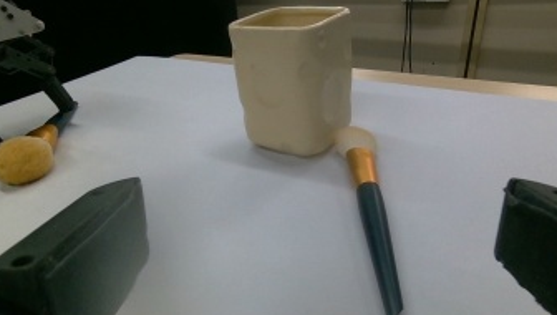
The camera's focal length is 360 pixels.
Quick one: depth of the spot at pixel <426, 123>? (Unit: cm) A rough figure will do. Use a full sentence. Answer: The spot at pixel <426, 123> sits 34 cm from the camera.
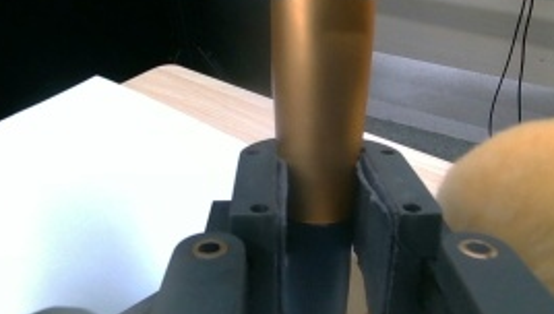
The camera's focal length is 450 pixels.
Quick one: depth of the spot at pixel <526, 75>? (Unit: cm) A rough figure will do. Use a full sentence. Answer: The spot at pixel <526, 75> sits 127 cm from the camera.
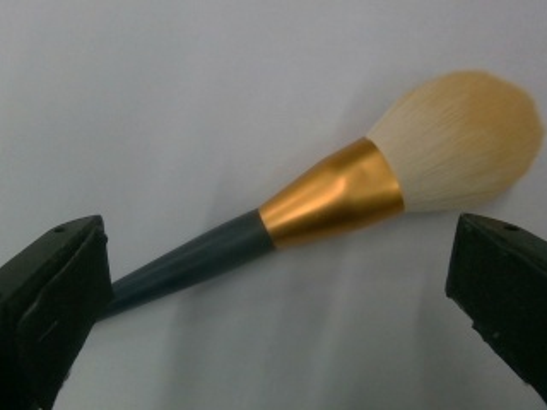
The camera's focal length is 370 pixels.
Quick one: depth of the spot at pixel <405, 175>? (Unit: cm) A rough figure will do. Use a full sentence. Answer: The spot at pixel <405, 175> sits 12 cm from the camera.
